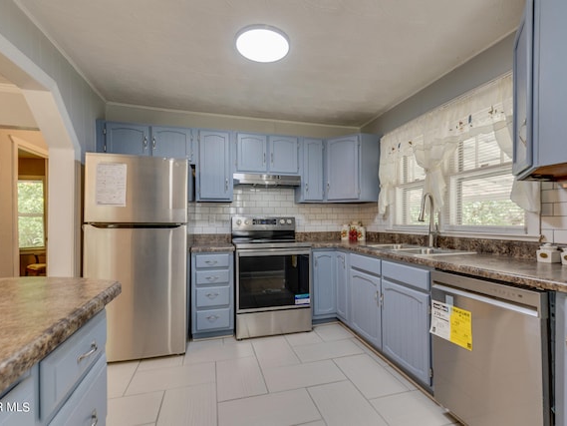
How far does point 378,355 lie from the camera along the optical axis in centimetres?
241

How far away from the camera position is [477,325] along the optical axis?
1.43m

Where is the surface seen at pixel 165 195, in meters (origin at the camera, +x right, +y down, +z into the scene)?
(-1.00, -0.15, 2.52)

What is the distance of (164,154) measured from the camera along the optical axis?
3.09 metres

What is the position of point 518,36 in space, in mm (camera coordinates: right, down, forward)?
(1298, -971, 1516)

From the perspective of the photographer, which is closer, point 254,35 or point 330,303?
point 254,35

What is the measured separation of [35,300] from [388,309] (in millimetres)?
2105

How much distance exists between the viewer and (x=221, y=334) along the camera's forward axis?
2914 millimetres

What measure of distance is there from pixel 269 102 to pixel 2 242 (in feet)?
12.4

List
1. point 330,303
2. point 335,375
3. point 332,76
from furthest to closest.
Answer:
point 330,303 > point 332,76 > point 335,375

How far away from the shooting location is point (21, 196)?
5.32 meters

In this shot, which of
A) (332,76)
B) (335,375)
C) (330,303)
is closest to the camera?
(335,375)

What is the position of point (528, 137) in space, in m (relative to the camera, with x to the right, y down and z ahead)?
(1.20, -0.37, 1.34)

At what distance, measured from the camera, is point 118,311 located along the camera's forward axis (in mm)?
2449

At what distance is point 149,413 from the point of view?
1.79m

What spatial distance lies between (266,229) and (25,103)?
2.48 metres

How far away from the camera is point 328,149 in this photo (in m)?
3.51

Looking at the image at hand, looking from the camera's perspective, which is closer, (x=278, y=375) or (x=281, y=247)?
(x=278, y=375)

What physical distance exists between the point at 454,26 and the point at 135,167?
258cm

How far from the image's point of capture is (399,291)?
2067 mm

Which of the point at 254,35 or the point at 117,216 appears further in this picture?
the point at 117,216

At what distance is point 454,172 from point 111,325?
3.15 m

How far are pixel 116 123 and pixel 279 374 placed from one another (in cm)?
281
